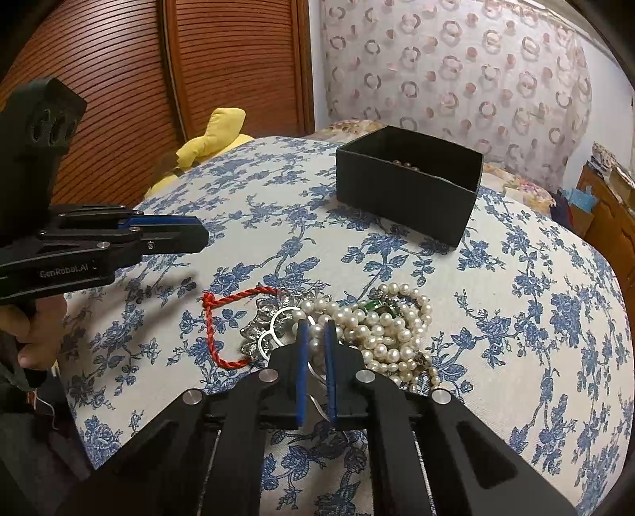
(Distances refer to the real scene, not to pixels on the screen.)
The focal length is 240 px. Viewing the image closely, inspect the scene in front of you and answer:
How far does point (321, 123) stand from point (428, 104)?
3.380 ft

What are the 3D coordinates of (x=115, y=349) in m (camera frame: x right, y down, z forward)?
(-0.157, 0.063, 0.135)

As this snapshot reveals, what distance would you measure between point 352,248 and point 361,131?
3.983ft

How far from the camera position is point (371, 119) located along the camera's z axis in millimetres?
1832

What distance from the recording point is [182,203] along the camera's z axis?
0.271m

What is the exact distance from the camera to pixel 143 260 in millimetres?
201

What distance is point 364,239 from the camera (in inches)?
7.91

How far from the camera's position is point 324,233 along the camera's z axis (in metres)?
0.209

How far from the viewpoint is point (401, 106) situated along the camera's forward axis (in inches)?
63.36

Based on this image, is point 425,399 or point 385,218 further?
point 385,218

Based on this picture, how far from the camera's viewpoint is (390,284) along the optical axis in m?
0.160

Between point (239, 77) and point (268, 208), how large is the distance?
0.925 meters

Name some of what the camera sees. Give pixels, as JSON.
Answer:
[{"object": "red cord", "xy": [210, 323]}, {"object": "slatted wooden door", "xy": [119, 79]}]

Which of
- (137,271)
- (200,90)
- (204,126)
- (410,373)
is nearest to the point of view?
(410,373)

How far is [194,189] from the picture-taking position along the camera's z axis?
0.295m

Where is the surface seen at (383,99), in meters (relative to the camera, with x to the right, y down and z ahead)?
(0.563, -1.413, 1.648)

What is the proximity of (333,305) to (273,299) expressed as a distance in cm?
4.4

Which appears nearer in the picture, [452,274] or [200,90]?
[452,274]
